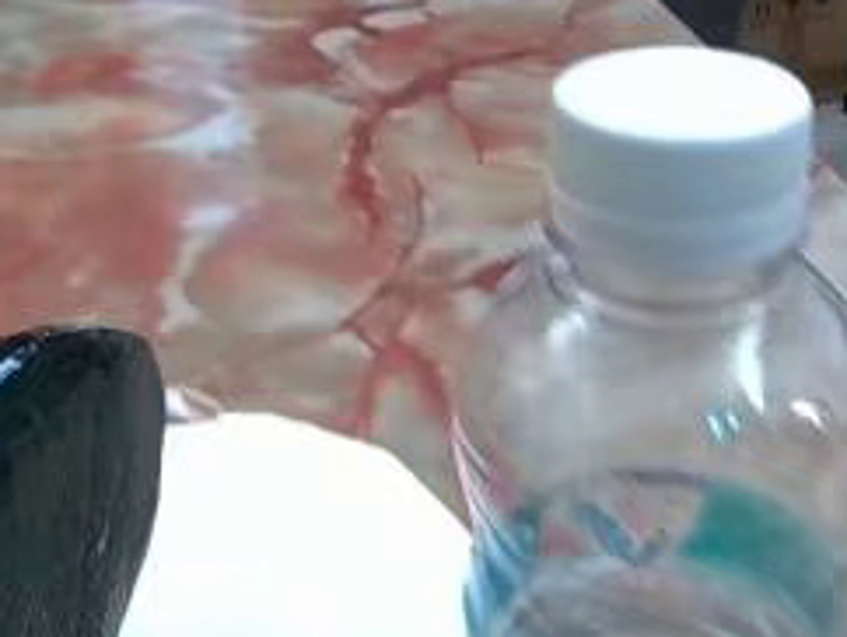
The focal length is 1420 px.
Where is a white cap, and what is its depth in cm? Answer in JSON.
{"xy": [680, 145], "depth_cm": 13.9}
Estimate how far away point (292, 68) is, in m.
0.53
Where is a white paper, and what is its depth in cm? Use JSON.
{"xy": [292, 624], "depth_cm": 22.9}
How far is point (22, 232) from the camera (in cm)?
41.1
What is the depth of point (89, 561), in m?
0.09
